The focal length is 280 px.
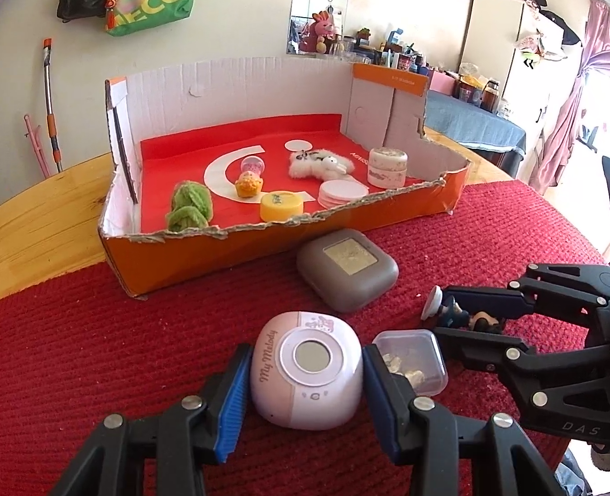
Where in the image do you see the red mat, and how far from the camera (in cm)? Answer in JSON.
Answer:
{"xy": [81, 351], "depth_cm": 10.6}

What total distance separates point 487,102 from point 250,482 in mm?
1819

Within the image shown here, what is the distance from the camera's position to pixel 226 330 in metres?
0.13

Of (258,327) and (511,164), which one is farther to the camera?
(511,164)

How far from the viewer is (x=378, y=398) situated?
3.26 inches

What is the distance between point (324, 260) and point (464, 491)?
0.456ft

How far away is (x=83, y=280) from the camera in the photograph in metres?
0.14

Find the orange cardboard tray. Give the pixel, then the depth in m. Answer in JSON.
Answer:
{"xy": [246, 244], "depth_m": 0.137}

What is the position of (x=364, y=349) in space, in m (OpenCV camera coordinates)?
(0.025, 0.042, 0.108)

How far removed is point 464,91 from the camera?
3.954ft

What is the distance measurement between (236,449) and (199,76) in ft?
1.06

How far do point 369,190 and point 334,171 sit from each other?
0.04m

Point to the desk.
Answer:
(26,220)

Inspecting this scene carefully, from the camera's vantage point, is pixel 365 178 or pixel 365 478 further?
pixel 365 178

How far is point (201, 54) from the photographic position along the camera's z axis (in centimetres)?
90.9

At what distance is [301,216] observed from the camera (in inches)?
5.41

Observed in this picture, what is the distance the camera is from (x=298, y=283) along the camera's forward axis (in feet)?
0.51

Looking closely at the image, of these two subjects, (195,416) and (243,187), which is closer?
(195,416)

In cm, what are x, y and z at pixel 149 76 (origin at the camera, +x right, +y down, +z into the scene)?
(-15.9, -18.4, 21.5)

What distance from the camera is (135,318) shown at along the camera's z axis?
5.02 inches

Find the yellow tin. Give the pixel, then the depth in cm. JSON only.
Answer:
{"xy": [282, 205], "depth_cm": 18.0}
